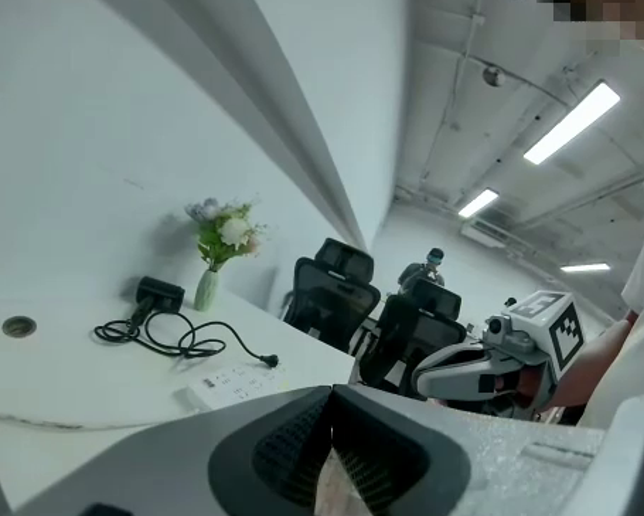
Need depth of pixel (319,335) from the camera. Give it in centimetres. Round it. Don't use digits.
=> One hundred twenty-seven centimetres
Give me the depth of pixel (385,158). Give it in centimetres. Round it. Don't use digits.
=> Two hundred thirty-two centimetres
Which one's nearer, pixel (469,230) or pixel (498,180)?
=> Pixel (498,180)
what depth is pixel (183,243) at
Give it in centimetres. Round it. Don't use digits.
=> Sixty-one centimetres
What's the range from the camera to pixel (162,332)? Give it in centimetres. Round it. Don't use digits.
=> Forty-one centimetres
